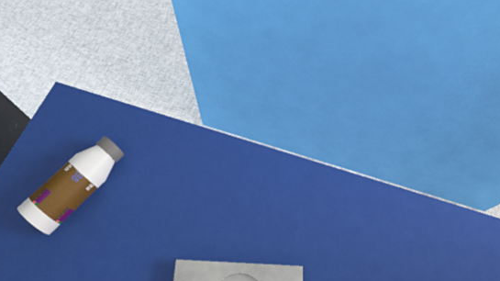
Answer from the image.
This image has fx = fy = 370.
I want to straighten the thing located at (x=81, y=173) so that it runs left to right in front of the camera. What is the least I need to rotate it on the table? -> approx. 50°
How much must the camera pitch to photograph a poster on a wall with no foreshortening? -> approx. 63°
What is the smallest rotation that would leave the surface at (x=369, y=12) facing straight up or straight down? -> approx. 90°
